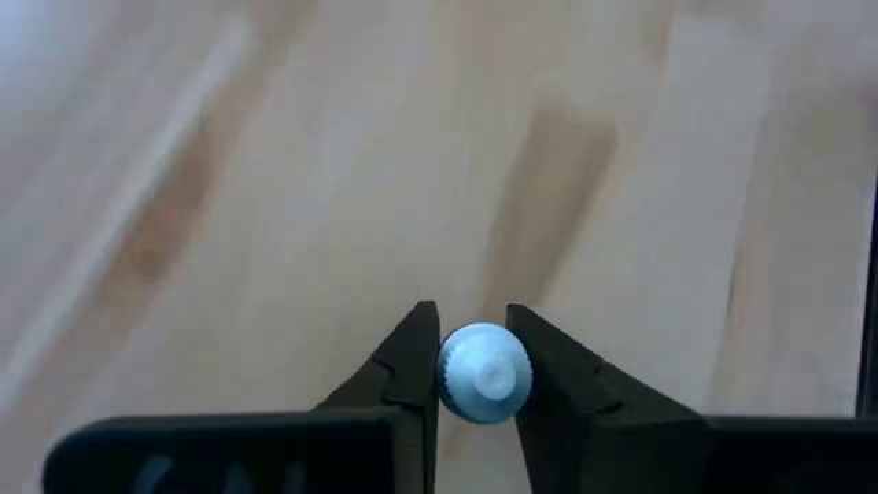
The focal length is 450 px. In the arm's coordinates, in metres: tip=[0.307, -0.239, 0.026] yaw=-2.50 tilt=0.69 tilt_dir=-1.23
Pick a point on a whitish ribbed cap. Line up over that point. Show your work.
Whitish ribbed cap: pixel (483, 371)
Where the gripper would land: (459, 338)
Gap right in the image ~ -0.012 m (measured parallel to the ground, though from here the point appears right of the landing spot)
Gap up in the image ~ -0.011 m
Image right, in the arm's axes = (cos(yaw), sin(yaw)) = (cos(-2.50), sin(-2.50)) = (-0.801, -0.598)
Image up, in the arm's axes = (-sin(yaw), cos(yaw)) = (0.598, -0.801)
Move = gap right * image right + gap up * image up = -0.012 * (-0.801, -0.598) + (-0.011) * (0.598, -0.801) = (0.003, 0.016) m
Target = tip + move = (0.307, -0.239) + (0.003, 0.016) = (0.310, -0.223) m
Length of the move = sqrt(0.003**2 + 0.016**2) = 0.016 m
Already lined up (within 0.02 m)? 0.016 < 0.02, so yes
